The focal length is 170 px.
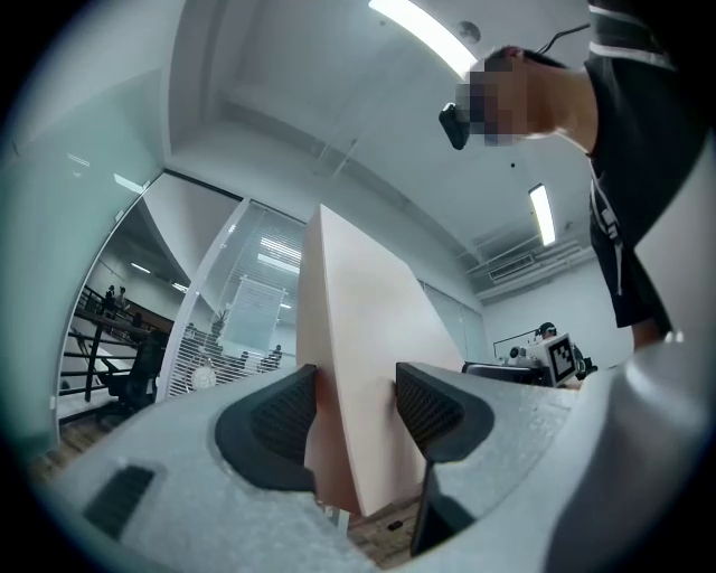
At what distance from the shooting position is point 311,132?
145.3 cm

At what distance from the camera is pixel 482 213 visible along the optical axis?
6.811 feet

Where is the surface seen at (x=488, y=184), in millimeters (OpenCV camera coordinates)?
(1681, -1276, 1683)

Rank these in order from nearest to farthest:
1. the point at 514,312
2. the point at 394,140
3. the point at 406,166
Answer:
the point at 394,140 → the point at 406,166 → the point at 514,312

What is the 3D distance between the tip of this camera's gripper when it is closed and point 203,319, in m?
1.18

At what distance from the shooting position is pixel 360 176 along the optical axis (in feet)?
6.66

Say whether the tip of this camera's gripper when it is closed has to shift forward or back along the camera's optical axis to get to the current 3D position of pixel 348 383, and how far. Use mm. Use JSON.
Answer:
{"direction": "back", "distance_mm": 20}

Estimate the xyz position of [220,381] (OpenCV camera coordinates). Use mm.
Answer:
(-805, 579, 745)

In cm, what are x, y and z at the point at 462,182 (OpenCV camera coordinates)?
(132.6, -126.9, 176.9)

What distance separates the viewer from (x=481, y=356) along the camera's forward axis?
2465mm

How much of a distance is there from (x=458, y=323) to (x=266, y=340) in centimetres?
248.8

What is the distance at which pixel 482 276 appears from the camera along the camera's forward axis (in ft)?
10.46

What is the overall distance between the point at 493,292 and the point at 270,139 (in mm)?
4423

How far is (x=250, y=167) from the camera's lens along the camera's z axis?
1.27m

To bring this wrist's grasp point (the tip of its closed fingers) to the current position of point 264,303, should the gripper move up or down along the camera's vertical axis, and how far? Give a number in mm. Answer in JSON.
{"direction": "down", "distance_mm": 91}

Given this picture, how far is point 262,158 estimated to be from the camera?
1384mm

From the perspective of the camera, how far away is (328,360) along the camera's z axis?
9.5cm

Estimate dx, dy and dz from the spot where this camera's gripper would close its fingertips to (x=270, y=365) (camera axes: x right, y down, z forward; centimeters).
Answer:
(-57.1, 47.7, 83.7)

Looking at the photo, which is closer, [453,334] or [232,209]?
[232,209]

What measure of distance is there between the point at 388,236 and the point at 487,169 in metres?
1.53

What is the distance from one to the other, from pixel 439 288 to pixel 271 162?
2612mm

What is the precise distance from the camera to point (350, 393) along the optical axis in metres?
0.09

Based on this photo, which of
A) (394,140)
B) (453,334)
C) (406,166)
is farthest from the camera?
(453,334)

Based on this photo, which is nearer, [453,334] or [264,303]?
[264,303]

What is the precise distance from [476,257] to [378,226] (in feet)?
7.04

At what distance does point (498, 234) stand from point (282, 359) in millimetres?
3426
